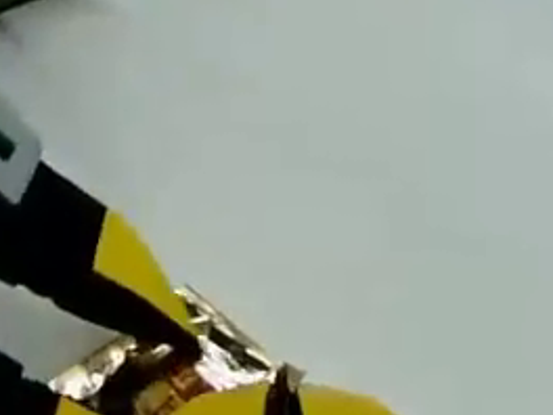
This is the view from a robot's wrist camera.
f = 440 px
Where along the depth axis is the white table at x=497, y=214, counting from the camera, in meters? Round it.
Around 0.19m

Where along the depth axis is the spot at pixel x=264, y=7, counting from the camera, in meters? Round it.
Around 0.35m

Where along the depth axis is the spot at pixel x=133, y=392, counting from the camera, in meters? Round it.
Around 0.12m

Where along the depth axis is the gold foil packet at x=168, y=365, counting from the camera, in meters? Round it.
Around 0.13m

